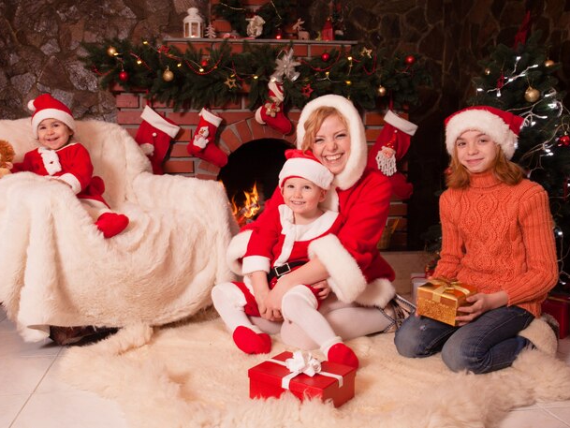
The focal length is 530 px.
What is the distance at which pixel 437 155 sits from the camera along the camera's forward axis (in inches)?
166

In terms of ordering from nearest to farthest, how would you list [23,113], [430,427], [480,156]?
[430,427], [480,156], [23,113]

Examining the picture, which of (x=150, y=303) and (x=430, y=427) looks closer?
(x=430, y=427)

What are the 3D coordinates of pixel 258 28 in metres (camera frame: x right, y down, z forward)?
(-0.16, -1.15, 3.27)

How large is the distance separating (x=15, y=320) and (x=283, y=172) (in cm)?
112

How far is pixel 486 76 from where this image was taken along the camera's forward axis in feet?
7.99

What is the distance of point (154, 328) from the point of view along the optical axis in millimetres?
2178

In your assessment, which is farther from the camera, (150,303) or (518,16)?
(518,16)

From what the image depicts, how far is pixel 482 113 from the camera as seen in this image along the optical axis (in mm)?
1818

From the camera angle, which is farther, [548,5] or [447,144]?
[548,5]

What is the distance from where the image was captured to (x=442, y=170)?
13.9 ft

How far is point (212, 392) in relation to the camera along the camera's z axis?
1.56 metres

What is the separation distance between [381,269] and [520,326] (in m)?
0.55

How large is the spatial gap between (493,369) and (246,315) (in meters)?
0.88

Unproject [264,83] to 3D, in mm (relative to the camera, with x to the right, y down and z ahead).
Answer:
(-119, -753, 3060)

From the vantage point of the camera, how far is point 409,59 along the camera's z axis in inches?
121

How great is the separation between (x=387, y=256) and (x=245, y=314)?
1355 mm

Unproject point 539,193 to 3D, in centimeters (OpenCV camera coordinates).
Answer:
(84, -7, 174)

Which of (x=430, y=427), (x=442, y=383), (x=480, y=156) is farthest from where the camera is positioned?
(x=480, y=156)

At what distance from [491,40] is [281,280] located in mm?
2698

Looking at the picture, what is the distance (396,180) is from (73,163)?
1.84 meters

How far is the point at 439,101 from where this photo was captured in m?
4.16

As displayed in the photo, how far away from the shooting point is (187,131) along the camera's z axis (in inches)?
123
